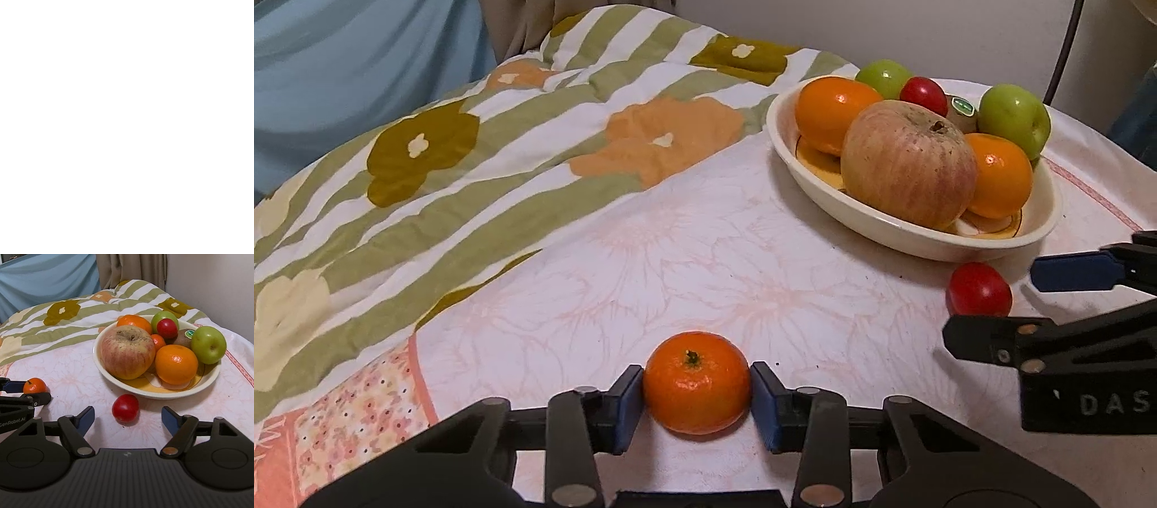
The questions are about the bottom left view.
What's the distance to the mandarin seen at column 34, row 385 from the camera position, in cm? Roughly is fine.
18 centimeters.

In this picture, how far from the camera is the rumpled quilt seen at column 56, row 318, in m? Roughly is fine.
0.73 meters.

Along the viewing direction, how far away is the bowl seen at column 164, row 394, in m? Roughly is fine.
0.15 meters.

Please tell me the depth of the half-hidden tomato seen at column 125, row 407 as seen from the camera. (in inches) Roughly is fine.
6 inches.

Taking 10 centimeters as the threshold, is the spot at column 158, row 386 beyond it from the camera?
Yes.

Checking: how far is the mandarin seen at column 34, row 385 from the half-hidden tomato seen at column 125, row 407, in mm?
138 millimeters.

